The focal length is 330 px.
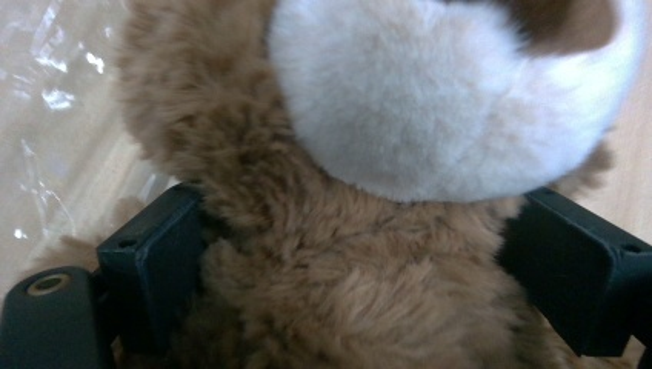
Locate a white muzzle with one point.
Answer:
(452, 100)

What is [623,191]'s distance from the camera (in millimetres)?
163

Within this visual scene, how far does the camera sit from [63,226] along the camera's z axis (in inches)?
5.85

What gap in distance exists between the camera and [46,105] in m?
0.16

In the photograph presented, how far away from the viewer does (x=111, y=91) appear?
6.42 inches

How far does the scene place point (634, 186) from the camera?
0.16 m

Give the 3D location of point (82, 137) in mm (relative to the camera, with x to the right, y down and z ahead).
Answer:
(-116, -23, 158)

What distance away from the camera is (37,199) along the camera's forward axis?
15.0 centimetres

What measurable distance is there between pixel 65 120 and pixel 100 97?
0.02 metres

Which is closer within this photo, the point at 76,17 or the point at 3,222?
the point at 3,222

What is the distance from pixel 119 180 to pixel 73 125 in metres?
0.04

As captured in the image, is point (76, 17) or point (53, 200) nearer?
point (53, 200)

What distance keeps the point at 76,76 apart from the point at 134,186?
66 millimetres

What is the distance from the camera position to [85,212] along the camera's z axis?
0.15m

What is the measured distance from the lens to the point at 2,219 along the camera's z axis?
0.484 ft

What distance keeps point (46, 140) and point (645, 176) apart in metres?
0.29

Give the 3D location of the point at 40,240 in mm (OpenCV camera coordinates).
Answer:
(-126, 24, 147)
